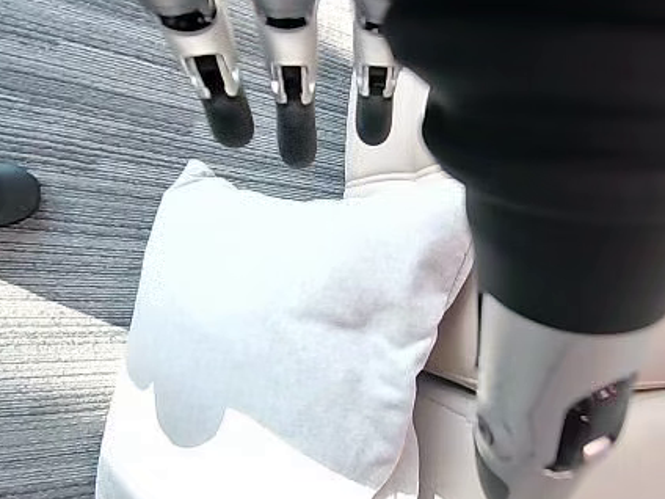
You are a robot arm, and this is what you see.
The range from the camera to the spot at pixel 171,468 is 0.395m.
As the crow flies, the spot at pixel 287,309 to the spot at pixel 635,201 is 0.313m.
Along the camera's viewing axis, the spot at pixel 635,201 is 0.052m out.
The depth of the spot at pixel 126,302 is 0.554m.
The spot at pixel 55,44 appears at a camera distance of 0.531m.
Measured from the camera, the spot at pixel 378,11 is 0.104m away.
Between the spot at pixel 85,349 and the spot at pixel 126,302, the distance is 0.060m.
